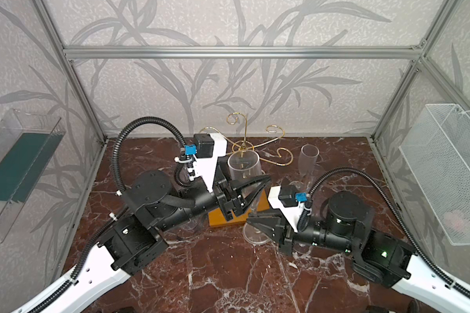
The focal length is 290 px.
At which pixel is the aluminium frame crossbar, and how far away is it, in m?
(384, 51), 0.955 m
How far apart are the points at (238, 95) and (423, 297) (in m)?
0.86
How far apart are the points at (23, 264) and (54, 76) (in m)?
0.59
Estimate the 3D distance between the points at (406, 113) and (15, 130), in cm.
130.3
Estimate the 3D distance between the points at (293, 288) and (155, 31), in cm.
90.0
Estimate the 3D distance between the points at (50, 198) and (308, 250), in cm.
84.8
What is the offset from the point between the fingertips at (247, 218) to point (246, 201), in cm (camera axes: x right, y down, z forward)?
-1.1, -4.9, -11.2
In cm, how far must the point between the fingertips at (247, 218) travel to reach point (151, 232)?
22.4
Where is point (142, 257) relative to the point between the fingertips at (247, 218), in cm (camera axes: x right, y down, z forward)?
-17.5, 3.1, -15.9
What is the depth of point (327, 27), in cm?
93.1
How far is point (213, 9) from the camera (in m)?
0.88
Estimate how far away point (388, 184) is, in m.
1.11
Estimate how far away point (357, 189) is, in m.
1.06
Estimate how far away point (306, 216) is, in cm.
51.2
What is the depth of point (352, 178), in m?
1.11
